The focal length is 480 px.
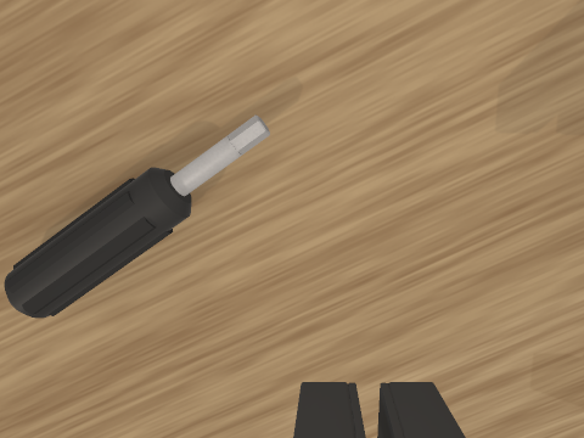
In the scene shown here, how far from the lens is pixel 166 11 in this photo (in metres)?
0.14

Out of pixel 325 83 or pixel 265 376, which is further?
pixel 265 376

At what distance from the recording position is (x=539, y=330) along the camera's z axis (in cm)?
15.9

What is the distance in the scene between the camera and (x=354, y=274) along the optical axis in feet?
0.51

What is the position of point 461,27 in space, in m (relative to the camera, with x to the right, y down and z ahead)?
(0.048, -0.054, 0.133)

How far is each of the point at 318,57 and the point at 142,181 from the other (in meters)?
0.06

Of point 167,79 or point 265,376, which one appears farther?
point 265,376

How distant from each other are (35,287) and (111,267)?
22mm

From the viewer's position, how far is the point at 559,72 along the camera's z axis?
0.14 meters

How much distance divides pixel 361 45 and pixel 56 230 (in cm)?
11.0

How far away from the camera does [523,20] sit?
132 millimetres

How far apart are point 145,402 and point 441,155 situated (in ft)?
0.43

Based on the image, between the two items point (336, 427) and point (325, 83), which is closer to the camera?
point (336, 427)

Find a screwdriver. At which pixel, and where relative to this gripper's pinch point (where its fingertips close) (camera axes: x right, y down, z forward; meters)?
[118, 229], offset (-0.063, -0.036, 0.037)

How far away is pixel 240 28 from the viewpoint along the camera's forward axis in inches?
5.35

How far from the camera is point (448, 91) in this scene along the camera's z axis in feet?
0.45

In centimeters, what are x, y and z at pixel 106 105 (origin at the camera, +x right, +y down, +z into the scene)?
(-5.4, -3.3, 14.4)

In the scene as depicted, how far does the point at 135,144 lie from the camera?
147 mm
